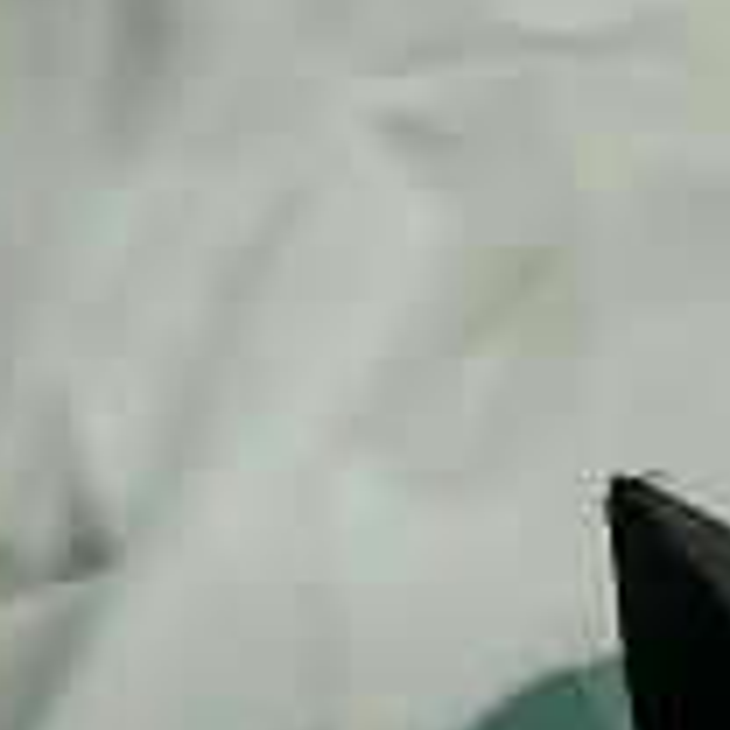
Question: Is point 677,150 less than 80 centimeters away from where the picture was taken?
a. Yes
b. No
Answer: a. Yes

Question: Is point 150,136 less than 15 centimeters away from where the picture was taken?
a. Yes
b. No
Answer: b. No

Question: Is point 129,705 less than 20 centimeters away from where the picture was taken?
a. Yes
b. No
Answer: b. No

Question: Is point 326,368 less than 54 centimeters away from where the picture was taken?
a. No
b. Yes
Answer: b. Yes

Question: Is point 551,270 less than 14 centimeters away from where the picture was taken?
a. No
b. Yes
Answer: a. No

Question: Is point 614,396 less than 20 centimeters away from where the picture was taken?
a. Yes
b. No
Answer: b. No

